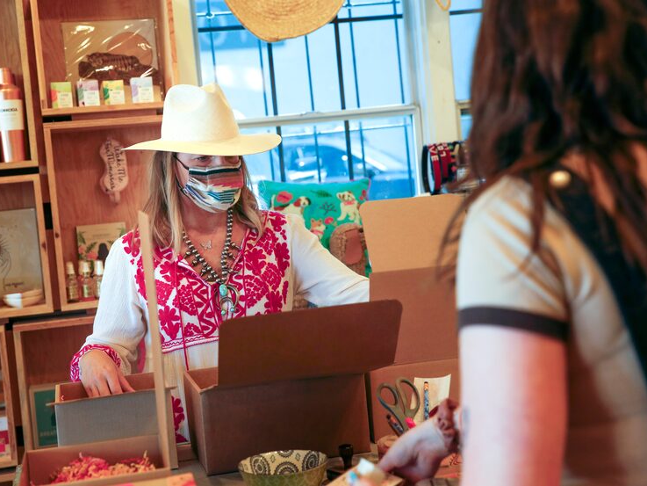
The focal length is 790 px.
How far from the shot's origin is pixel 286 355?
1.29m

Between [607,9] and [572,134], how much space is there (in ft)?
0.34

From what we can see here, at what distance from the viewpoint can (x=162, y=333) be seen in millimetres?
2090

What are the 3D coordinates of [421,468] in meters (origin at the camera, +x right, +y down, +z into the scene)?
(0.14, 0.32, 1.13)

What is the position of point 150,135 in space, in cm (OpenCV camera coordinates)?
(-71, -44, 323)

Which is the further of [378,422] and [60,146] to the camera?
[60,146]

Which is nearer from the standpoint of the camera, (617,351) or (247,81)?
(617,351)

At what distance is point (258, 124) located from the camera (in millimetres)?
3699

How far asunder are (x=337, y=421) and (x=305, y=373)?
0.41 feet

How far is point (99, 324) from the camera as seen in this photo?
6.86ft

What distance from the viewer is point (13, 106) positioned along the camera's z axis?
295 centimetres

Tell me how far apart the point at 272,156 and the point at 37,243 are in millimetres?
1140

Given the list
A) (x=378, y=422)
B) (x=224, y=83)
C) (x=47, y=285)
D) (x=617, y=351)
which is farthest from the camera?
(x=224, y=83)

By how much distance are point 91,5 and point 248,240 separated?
155cm

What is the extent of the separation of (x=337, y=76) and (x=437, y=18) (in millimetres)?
552

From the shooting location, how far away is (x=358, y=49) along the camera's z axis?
3.83 meters

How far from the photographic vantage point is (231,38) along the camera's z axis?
366cm

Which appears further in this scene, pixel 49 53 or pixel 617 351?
pixel 49 53

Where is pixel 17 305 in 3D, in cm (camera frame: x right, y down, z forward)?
(-116, 24, 300)

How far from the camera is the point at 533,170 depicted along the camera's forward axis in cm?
66

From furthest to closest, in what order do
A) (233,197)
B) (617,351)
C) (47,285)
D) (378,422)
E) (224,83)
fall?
(224,83) > (47,285) > (233,197) > (378,422) > (617,351)

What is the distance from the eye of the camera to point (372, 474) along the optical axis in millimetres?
938

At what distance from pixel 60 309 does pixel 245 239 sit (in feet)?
4.09
